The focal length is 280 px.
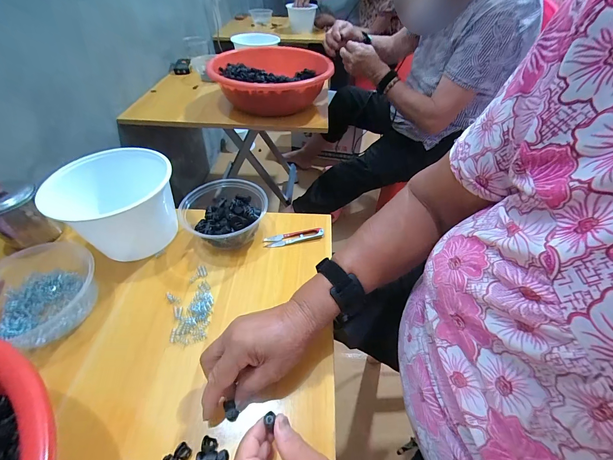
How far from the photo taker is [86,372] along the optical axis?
0.327 metres

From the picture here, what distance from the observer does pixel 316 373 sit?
327 millimetres

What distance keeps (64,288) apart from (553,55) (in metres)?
0.576

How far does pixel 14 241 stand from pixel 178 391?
365 mm

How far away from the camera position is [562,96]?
0.167 m

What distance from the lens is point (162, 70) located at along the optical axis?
0.968m

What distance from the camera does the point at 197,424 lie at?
0.959ft

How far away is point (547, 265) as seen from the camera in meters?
0.164

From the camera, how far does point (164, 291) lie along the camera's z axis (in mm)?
400

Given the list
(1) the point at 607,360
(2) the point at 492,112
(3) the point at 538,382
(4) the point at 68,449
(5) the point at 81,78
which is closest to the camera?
(1) the point at 607,360

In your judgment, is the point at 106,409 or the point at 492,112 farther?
the point at 106,409

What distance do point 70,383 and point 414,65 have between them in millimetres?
1057

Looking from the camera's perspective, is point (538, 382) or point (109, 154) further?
point (109, 154)

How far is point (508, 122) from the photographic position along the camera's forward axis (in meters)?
0.212

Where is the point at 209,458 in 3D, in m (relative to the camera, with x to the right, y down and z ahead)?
(-0.093, 0.219, 0.266)

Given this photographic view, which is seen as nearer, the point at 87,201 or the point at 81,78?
the point at 87,201

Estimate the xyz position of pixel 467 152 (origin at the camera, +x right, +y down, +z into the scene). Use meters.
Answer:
(0.147, -0.071, 0.254)

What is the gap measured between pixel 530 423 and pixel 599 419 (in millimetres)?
42

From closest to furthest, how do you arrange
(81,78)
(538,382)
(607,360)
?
1. (607,360)
2. (538,382)
3. (81,78)

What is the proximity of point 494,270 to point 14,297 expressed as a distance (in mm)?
550

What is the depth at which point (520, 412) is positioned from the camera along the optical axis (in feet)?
0.587

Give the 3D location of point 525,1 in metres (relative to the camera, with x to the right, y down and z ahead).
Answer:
(0.484, -0.505, 0.615)

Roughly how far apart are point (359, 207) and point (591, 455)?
1068 mm
